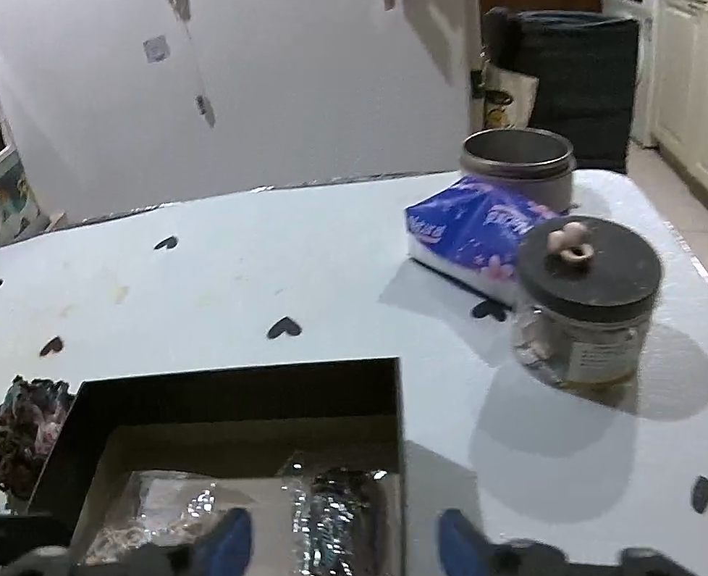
Question: depth from camera for point 439,114
(in cm) No need to be exact.
Answer: Point 439,114 lies at roughly 117 centimetres from the camera.

Question: depth from camera for point 701,32
(in cm) No need to be exact.
Answer: Point 701,32 lies at roughly 164 centimetres from the camera.

Question: depth from camera for point 333,501
(in cm) No need to be exact.
Answer: Point 333,501 lies at roughly 27 centimetres from the camera.

Question: depth from camera for point 110,105
(in cm) No need to be exact.
Answer: Point 110,105 lies at roughly 117 centimetres from the camera.

Question: depth from camera for point 97,522
(in cm) No need to be exact.
Answer: Point 97,522 lies at roughly 27 centimetres from the camera.

Question: depth from camera for point 495,32
(in cm) No need to be exact.
Answer: Point 495,32 lies at roughly 111 centimetres from the camera.

Question: In this picture, how far from the camera is point 651,11? (in cm) No need to be exact.
Answer: The distance from the camera to point 651,11 is 199 centimetres.

Question: What's the distance between point 333,501 and point 110,105? (in cm) No need to be exact.
Answer: Measured point to point, point 333,501 and point 110,105 are 121 centimetres apart.

